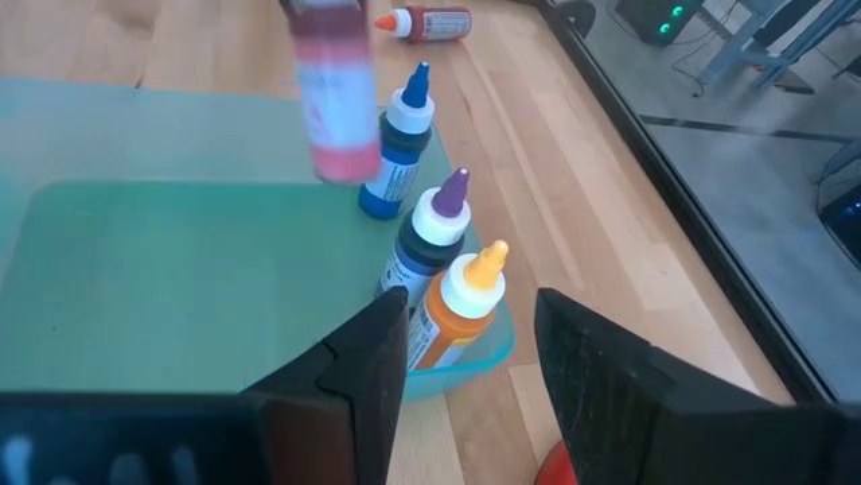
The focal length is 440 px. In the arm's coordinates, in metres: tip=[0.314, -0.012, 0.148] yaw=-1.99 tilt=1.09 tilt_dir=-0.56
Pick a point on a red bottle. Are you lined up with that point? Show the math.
Red bottle: at (431, 20)
Going straight down, the gripper lands at: (366, 472)
Error right in the picture ≈ 0.019 m
Error up in the picture ≈ 0.429 m
Picture right, in the arm's axes = (cos(yaw), sin(yaw)) = (cos(-1.99), sin(-1.99)) = (-0.407, -0.913)
Picture up, in the arm's axes = (-sin(yaw), cos(yaw)) = (0.913, -0.407)
Move = error right × picture right + error up × picture up = 0.019 × (-0.407, -0.913) + 0.429 × (0.913, -0.407) = (0.384, -0.192) m
Target = tip + move = (0.314, -0.012) + (0.384, -0.192) = (0.698, -0.204) m
Length of the move = √(0.384² + (-0.192)²) = 0.429 m
Lined up (within 0.02 m)? 0.429 ≥ 0.02, so no
